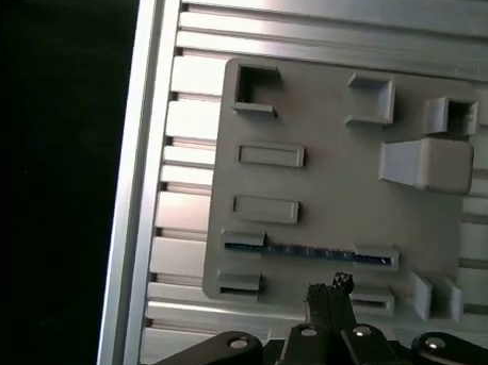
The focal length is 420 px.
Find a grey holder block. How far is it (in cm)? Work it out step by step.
Pixel: (430, 164)
Opposite edges: (423, 190), (428, 138)
Size in pixels = sqrt((428 - 423)**2 + (190 - 138)**2) = 52 px
Real size ~ 2.8 cm
Depth = focal length * real size / size in pixels = 420 * 2.8 / 52 = 22.6 cm
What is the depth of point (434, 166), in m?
0.227
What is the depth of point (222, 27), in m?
0.375
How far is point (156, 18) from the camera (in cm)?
37.6
